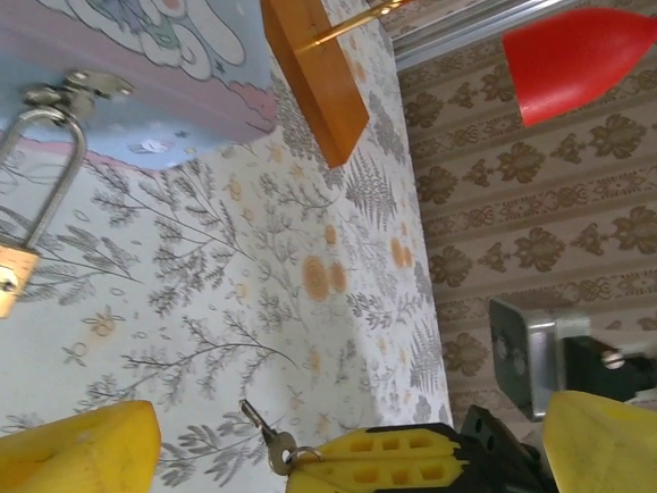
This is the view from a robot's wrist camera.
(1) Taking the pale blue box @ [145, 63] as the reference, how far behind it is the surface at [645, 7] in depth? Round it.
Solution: 48 centimeters.
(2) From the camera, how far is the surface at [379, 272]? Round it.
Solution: 50 centimeters.
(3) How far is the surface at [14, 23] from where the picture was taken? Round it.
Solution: 11 centimeters.
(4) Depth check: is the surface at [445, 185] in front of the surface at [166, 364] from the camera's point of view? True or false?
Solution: False.
